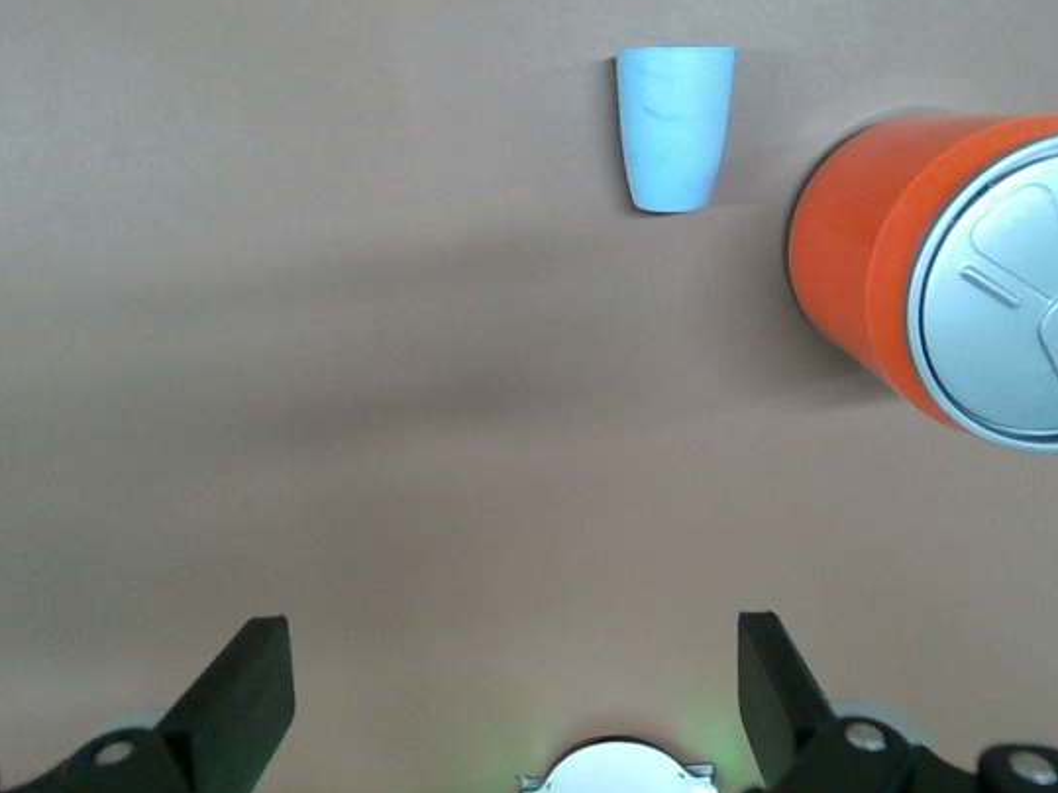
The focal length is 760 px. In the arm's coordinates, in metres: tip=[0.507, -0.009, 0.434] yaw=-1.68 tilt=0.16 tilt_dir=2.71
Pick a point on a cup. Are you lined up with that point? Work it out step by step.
Cup: pixel (676, 128)
Going straight down, the gripper lands at: (575, 274)
Offset right in the picture ≈ 0.068 m
Offset up in the picture ≈ 0.106 m
Picture right, in the arm's axes = (cos(yaw), sin(yaw)) = (cos(-1.68), sin(-1.68)) = (-0.109, -0.994)
Picture up, in the arm's axes = (-sin(yaw), cos(yaw)) = (0.994, -0.109)
Move = offset right * picture right + offset up * picture up = 0.068 * (-0.109, -0.994) + 0.106 * (0.994, -0.109) = (0.098, -0.079) m
Target = tip + move = (0.507, -0.009) + (0.098, -0.079) = (0.605, -0.088) m
Length of the move = sqrt(0.098^2 + (-0.079)^2) = 0.126 m
Lined up (within 0.02 m)? 0.126 >= 0.02, so no
